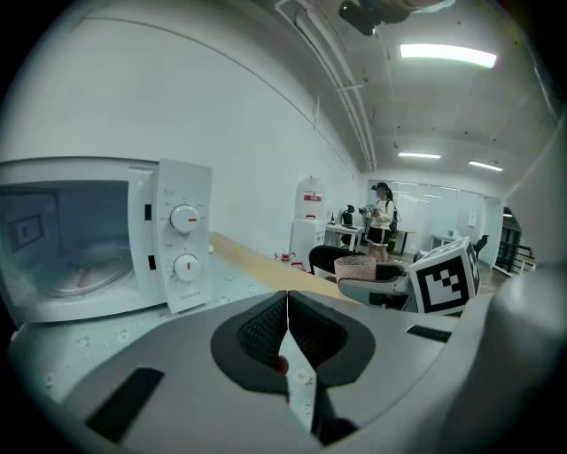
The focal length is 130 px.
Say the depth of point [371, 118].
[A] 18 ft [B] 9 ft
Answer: [B] 9 ft
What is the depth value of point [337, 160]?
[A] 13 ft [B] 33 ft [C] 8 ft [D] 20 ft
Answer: [C] 8 ft
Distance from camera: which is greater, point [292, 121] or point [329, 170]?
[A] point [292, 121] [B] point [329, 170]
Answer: [B] point [329, 170]
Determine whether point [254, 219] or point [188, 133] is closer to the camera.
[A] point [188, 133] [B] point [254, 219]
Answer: [A] point [188, 133]
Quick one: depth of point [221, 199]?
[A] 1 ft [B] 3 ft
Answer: [B] 3 ft
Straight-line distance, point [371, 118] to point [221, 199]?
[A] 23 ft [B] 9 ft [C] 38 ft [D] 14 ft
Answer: [D] 14 ft
